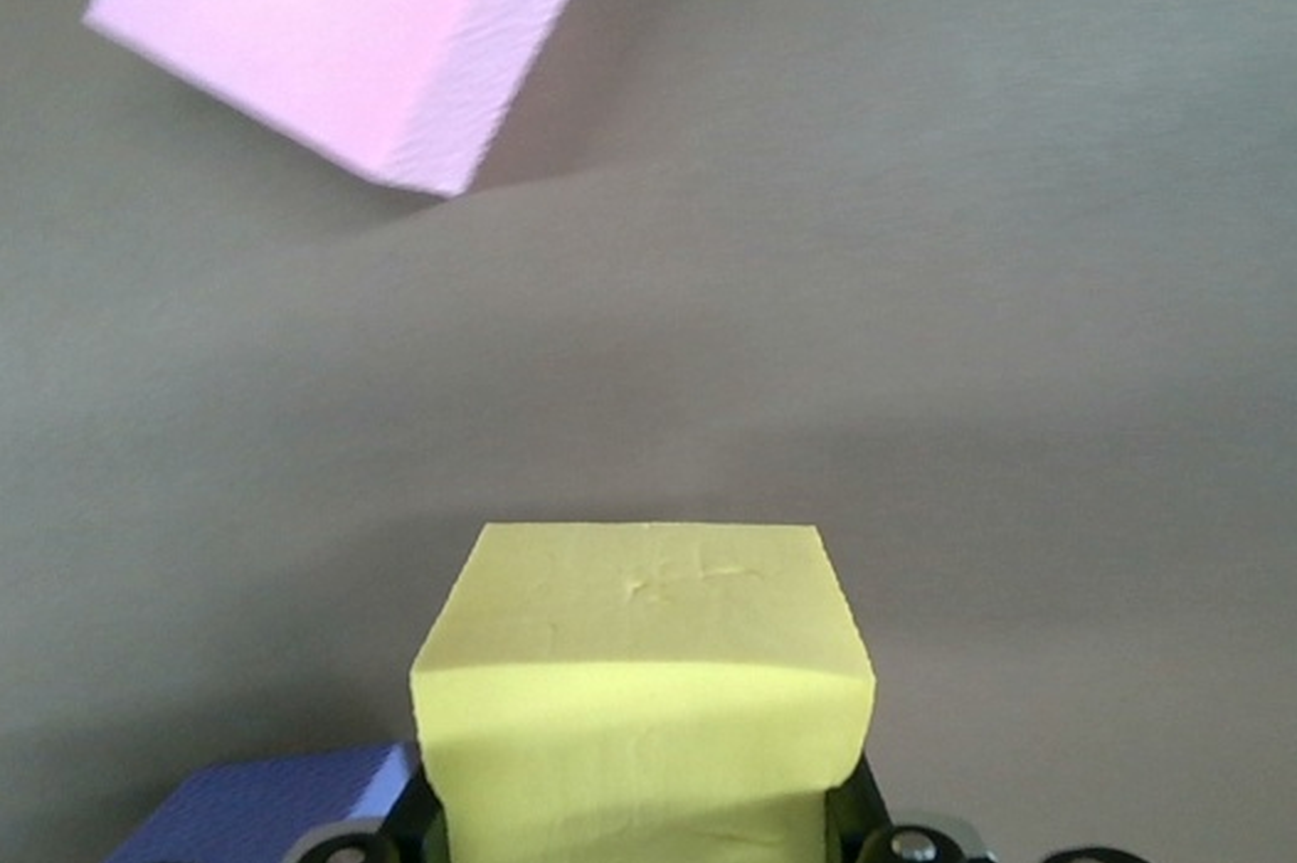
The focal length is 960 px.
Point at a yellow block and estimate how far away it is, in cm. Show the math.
Position in the image: (647, 696)
Opposite edges: (425, 760), (856, 760)
Size in the image = 856 - 425 = 431 px
Real size ~ 5.8 cm
Depth = focal length * real size / size in the image = 960 * 5.8 / 431 = 12.9 cm
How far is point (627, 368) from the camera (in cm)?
25.0
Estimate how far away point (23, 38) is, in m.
0.23
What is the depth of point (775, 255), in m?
0.24
